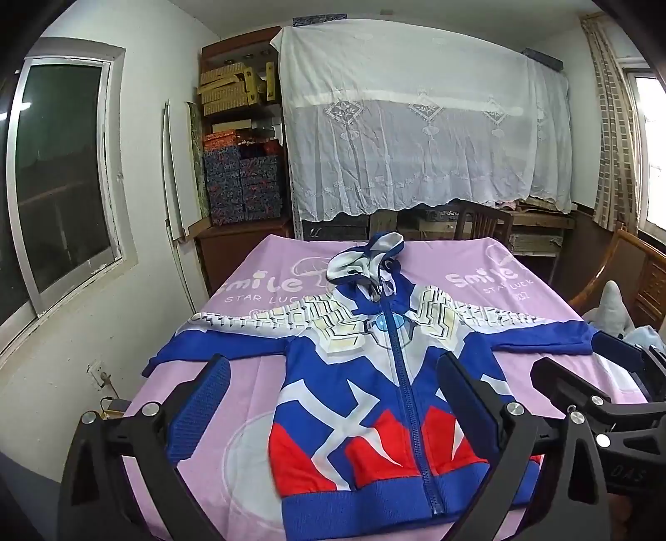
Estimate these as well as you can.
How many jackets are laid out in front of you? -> There is one jacket laid out in front of you.
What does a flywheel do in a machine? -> A flywheel stores rotational energy and helps keep the machine's speed steady.
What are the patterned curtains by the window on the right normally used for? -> Blocking light and giving privacy
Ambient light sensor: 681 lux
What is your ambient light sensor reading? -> My ambient light sensor reads 681 lux.
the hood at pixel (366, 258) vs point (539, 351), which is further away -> The hood at pixel (366, 258)
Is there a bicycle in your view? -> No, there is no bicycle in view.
